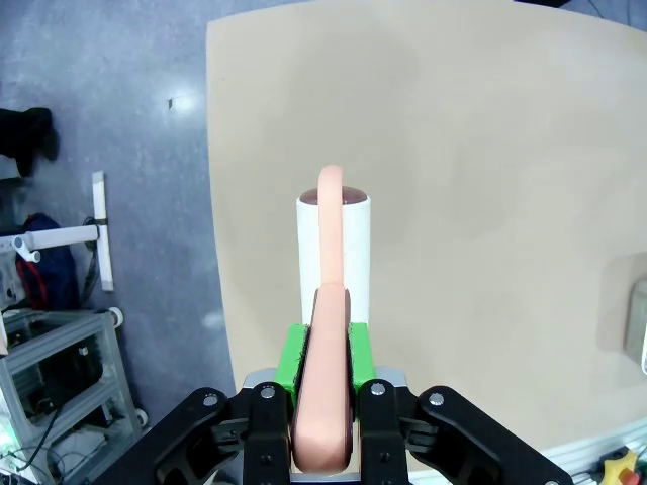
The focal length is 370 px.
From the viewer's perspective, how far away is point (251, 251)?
0.404 meters

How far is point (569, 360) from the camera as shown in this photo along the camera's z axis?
0.376 m

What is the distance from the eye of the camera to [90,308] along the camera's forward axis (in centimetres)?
137.5

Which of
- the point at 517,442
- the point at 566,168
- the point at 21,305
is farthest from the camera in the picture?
the point at 21,305

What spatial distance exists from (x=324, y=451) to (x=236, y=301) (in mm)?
327

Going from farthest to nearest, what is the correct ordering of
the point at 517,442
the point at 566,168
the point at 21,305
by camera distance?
the point at 21,305
the point at 566,168
the point at 517,442

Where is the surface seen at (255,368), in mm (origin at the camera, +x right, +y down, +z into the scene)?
(-79, 142, 415)

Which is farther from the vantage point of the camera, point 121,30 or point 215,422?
point 121,30

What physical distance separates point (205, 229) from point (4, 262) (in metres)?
0.955

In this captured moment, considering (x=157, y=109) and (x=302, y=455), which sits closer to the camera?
(x=302, y=455)

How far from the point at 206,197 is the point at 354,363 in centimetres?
123.2

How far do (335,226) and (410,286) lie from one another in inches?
8.96

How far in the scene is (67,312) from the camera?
1246mm

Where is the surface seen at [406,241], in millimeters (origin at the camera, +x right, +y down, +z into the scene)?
(90, -7, 384)

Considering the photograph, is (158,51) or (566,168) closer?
(566,168)

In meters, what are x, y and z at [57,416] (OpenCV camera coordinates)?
(-0.872, 0.555, 0.892)

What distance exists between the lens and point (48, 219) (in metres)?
1.338

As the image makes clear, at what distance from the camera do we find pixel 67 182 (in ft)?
4.344

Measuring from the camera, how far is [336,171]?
0.191m

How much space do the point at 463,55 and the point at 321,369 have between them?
1.256ft

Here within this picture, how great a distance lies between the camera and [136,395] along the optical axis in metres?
1.393

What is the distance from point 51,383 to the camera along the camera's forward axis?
3.353ft

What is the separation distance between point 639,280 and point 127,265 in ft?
5.060
